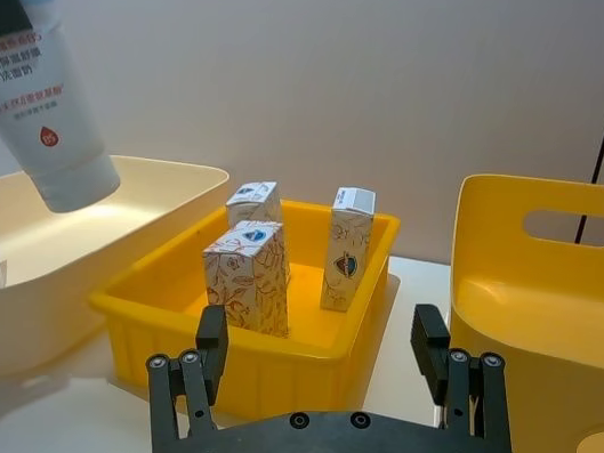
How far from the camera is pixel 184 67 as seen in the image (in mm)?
546

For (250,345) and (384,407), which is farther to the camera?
(384,407)

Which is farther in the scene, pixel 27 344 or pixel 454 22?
pixel 454 22

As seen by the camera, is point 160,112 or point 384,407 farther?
point 160,112

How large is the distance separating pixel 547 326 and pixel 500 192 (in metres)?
0.13

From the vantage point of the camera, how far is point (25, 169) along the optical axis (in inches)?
10.52

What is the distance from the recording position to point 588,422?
0.19 meters

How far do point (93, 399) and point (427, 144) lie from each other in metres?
0.39

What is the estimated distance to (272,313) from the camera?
33.0 centimetres

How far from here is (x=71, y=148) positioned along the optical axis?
0.27m

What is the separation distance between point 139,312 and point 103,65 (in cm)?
43.7

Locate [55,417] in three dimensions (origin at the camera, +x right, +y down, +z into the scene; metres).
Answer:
(-0.162, 0.126, 0.289)

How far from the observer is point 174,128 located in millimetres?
582

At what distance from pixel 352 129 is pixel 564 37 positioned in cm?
21.5

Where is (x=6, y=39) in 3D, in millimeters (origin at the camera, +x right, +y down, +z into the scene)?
(-155, -98, 231)

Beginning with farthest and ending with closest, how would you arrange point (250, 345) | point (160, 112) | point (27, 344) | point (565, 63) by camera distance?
point (160, 112) → point (565, 63) → point (27, 344) → point (250, 345)

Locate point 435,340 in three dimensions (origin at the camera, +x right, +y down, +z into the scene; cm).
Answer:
(4.6, 4.0, 15.6)

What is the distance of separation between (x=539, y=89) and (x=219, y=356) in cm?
41.3

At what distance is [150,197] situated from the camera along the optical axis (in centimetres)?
61.9

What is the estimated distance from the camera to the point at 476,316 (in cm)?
42.3

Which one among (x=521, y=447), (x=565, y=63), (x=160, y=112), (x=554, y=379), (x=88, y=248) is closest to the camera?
(x=554, y=379)

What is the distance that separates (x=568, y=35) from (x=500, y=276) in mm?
233

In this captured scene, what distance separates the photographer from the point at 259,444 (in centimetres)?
11.5
